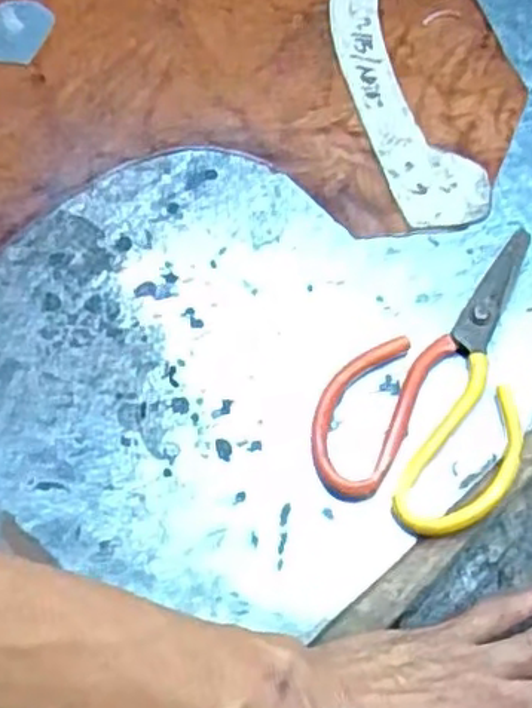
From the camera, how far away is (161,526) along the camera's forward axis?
431 millimetres

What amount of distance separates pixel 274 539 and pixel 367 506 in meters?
0.048

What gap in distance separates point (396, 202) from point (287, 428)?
0.500 feet

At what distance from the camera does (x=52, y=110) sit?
0.553 metres

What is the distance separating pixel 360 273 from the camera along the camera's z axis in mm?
490

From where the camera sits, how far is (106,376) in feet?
1.545

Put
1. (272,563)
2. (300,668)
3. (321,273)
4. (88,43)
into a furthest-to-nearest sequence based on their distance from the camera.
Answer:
(88,43)
(321,273)
(272,563)
(300,668)

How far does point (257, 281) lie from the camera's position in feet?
1.611

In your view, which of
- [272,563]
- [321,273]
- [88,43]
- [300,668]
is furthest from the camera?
[88,43]

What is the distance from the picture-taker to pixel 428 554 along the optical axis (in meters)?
0.417

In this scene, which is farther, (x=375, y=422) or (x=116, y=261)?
(x=116, y=261)

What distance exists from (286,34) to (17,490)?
0.329 meters

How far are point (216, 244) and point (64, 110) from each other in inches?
5.39

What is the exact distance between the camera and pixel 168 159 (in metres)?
0.529

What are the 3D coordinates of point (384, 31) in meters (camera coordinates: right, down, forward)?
(0.077, -0.211, 0.564)

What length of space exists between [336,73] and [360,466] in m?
0.261

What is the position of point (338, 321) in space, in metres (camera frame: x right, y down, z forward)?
(0.040, -0.018, 0.477)

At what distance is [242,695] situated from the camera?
0.328 meters

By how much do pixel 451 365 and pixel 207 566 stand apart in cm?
16.0

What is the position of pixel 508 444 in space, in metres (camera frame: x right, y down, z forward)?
(0.122, 0.046, 0.434)

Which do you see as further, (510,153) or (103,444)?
(510,153)

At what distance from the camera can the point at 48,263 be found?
50.6cm
